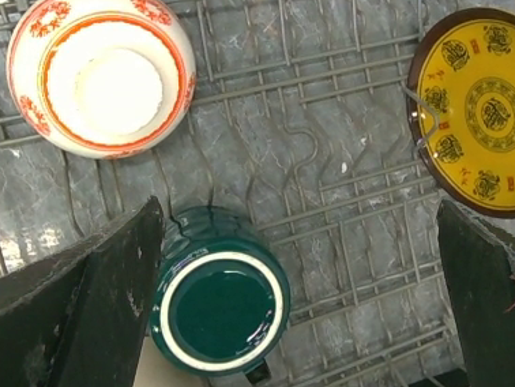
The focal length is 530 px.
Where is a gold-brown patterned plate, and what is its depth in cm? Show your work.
Location: (497, 139)
Endpoints: (495, 10), (495, 215)
Span in pixels = 215 - 10 = 205 px
Actual span ≈ 14.6 cm
Distance from the camera = focal length · actual span / span in pixels = 530 · 14.6 / 205 = 37.7 cm
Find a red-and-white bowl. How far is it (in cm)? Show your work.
Location: (101, 75)
Endpoints: (7, 69), (195, 69)
Span in pixels = 195 - 7 = 188 px
Actual span ≈ 10.6 cm
Distance from the camera = focal length · actual span / span in pixels = 530 · 10.6 / 188 = 29.9 cm
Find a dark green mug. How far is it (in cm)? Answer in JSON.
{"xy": [222, 296], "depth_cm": 29.9}
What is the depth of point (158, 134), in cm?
33.2
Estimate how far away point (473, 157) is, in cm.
40.9
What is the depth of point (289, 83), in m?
0.403
